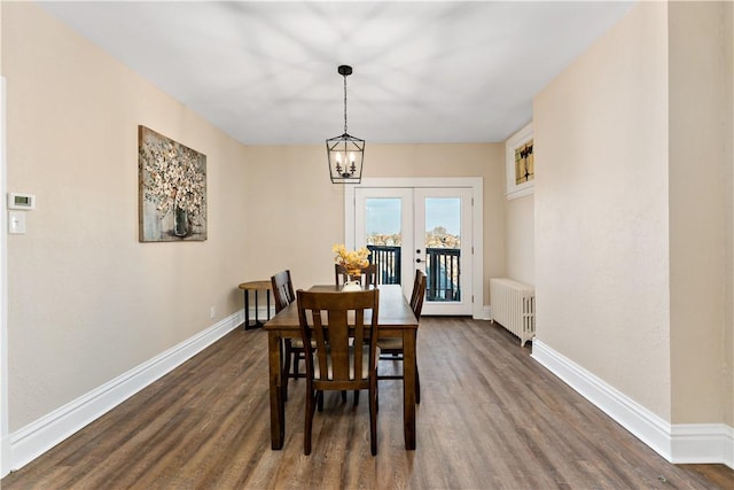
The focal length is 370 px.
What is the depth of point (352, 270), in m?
2.77
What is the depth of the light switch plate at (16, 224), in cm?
205.5
